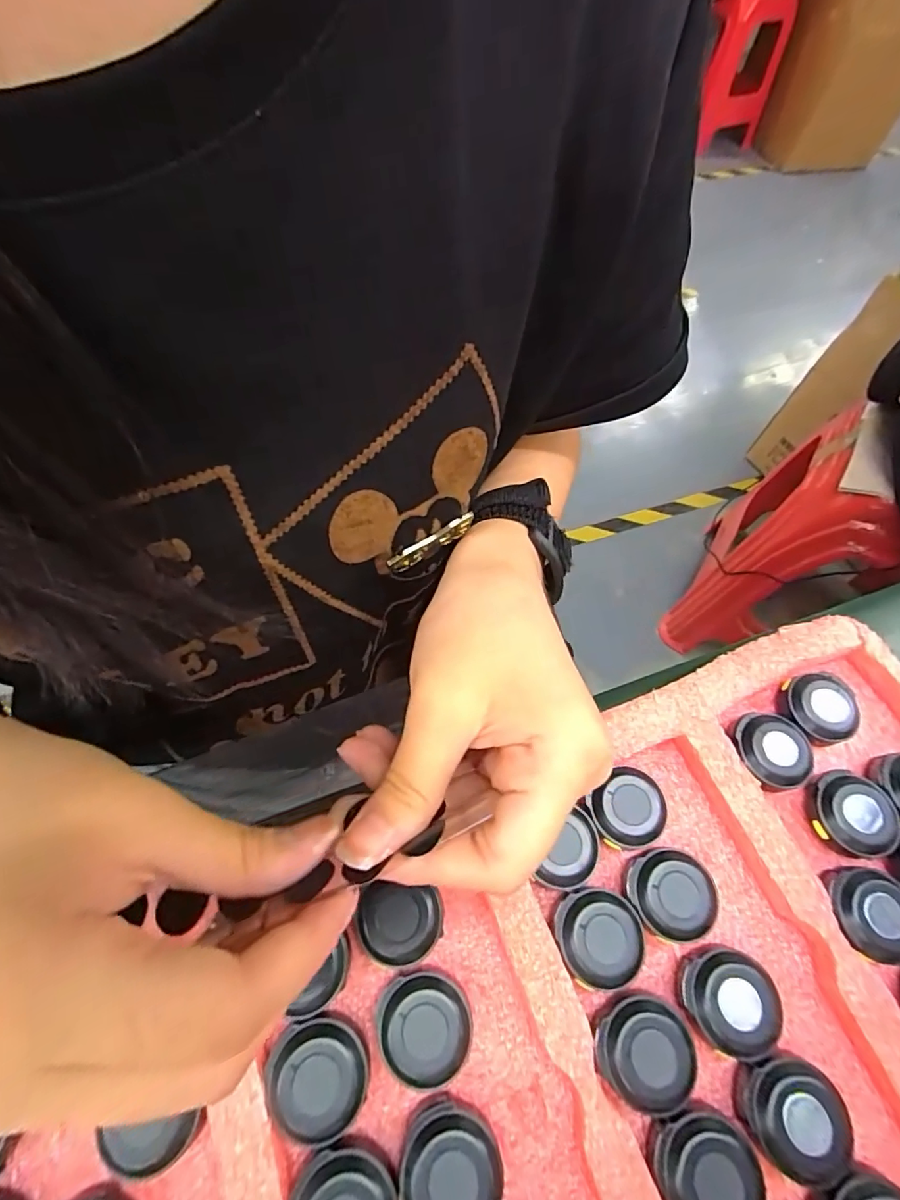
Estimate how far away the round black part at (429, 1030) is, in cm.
16.3
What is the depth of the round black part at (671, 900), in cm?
18.4
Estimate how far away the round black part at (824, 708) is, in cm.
21.8
